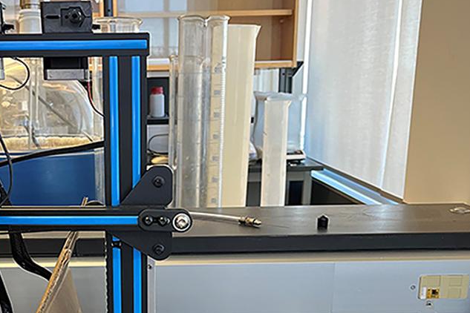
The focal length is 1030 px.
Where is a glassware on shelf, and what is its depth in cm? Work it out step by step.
Location: (198, 110)
Opposite edges: (194, 207), (203, 17)
Size in the image = sqrt((203 - 194)**2 + (207 - 17)**2) = 190 px
Real size ~ 28.1 cm
Depth = focal length * real size / size in the image = 1030 * 28.1 / 190 = 152.3 cm
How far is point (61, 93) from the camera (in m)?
1.60
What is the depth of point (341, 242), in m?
1.18
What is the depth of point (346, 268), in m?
1.17
